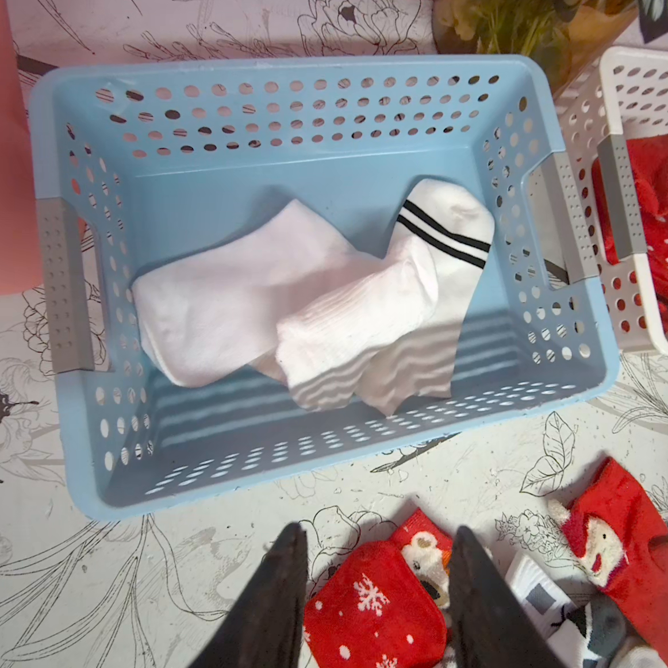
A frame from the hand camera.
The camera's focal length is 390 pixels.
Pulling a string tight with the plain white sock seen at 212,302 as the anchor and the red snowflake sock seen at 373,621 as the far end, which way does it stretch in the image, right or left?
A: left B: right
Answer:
B: right
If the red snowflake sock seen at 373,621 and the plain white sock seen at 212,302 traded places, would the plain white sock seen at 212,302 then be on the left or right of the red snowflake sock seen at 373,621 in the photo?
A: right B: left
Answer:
A: right
